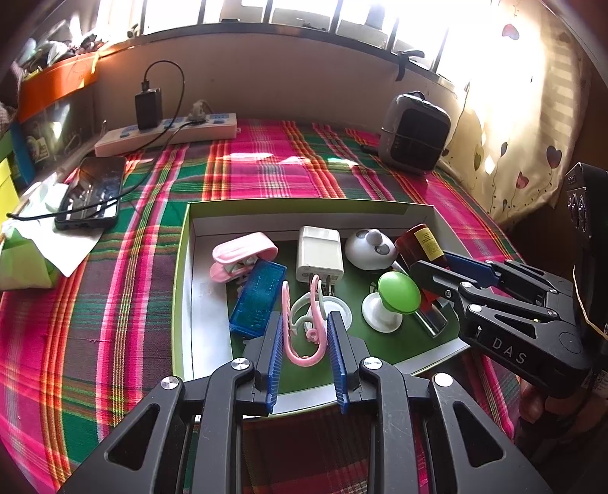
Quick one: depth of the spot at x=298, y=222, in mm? roughly 200 mm
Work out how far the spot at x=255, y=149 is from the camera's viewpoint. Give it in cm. roughly 31 cm
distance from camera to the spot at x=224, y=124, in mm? roughly 309 mm
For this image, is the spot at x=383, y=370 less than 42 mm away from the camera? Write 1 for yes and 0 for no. 0
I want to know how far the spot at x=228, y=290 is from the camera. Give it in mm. roughly 157 mm
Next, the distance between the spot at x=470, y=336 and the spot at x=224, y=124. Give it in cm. roughly 39 cm
